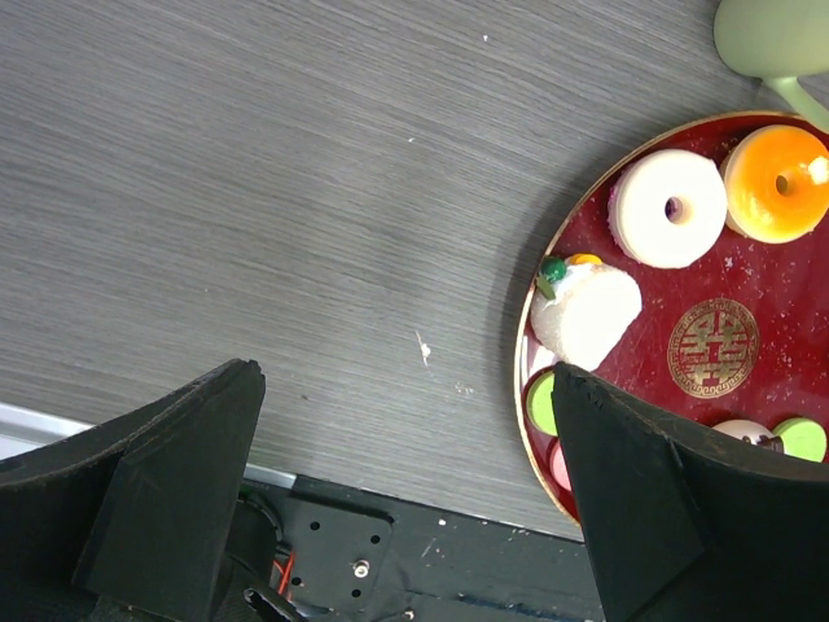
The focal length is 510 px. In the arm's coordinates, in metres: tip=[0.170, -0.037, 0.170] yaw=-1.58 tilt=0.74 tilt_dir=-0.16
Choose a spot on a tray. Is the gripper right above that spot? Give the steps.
Tray: at (753, 294)
Spot straight below the gripper: (369, 304)
Offset right in the picture ≈ 0.260 m
Offset up in the picture ≈ 0.003 m
Picture right, in the arm's axes = (cos(yaw), sin(yaw)) = (cos(-1.58), sin(-1.58)) = (-0.009, -1.000)
Picture up, in the arm's axes = (-sin(yaw), cos(yaw)) = (1.000, -0.009)
Move = offset right · picture right + offset up · picture up = 0.260 · (-0.009, -1.000) + 0.003 · (1.000, -0.009) = (0.001, -0.260) m
Goal = tip + move = (0.170, -0.037) + (0.001, -0.260) = (0.171, -0.297) m
Length of the move = √(0.001² + (-0.260)²) = 0.260 m
Lined up (within 0.02 m)? 0.260 ≥ 0.02, so no
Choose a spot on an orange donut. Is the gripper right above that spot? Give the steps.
Orange donut: at (775, 174)
Spot straight below the gripper: (369, 304)
Offset right in the picture ≈ 0.239 m
Offset up in the picture ≈ 0.079 m
Picture right, in the arm's axes = (cos(yaw), sin(yaw)) = (cos(-1.58), sin(-1.58)) = (-0.009, -1.000)
Picture up, in the arm's axes = (-sin(yaw), cos(yaw)) = (1.000, -0.009)
Move = offset right · picture right + offset up · picture up = 0.239 · (-0.009, -1.000) + 0.079 · (1.000, -0.009) = (0.077, -0.240) m
Goal = tip + move = (0.170, -0.037) + (0.077, -0.240) = (0.247, -0.277) m
Length of the move = √(0.077² + (-0.240)²) = 0.252 m
Lined up (within 0.02 m)? 0.252 ≥ 0.02, so no
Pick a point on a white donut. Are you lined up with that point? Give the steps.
White donut: at (675, 178)
Spot straight below the gripper: (369, 304)
Offset right in the picture ≈ 0.173 m
Offset up in the picture ≈ 0.075 m
Picture right, in the arm's axes = (cos(yaw), sin(yaw)) = (cos(-1.58), sin(-1.58)) = (-0.009, -1.000)
Picture up, in the arm's axes = (-sin(yaw), cos(yaw)) = (1.000, -0.009)
Move = offset right · picture right + offset up · picture up = 0.173 · (-0.009, -1.000) + 0.075 · (1.000, -0.009) = (0.073, -0.174) m
Goal = tip + move = (0.170, -0.037) + (0.073, -0.174) = (0.243, -0.211) m
Length of the move = √(0.073² + (-0.174)²) = 0.189 m
Lined up (within 0.02 m)? 0.189 ≥ 0.02, so no
